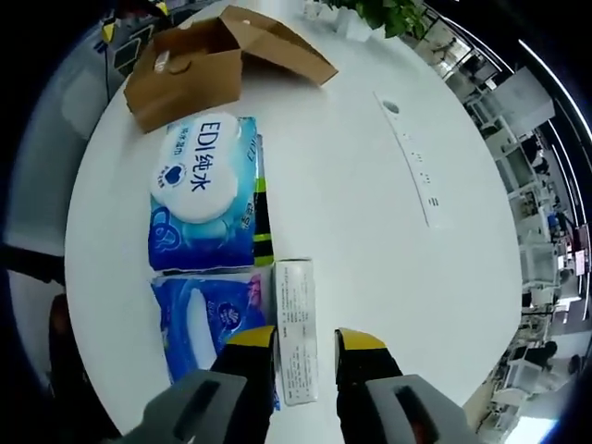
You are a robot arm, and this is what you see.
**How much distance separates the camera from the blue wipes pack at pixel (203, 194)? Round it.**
approximately 5 inches

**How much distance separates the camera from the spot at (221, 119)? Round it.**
approximately 6 inches

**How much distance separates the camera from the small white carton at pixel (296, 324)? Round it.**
approximately 5 inches

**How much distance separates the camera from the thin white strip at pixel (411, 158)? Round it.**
approximately 11 inches

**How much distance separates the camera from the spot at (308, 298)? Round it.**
approximately 5 inches

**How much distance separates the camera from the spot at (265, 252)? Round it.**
approximately 7 inches

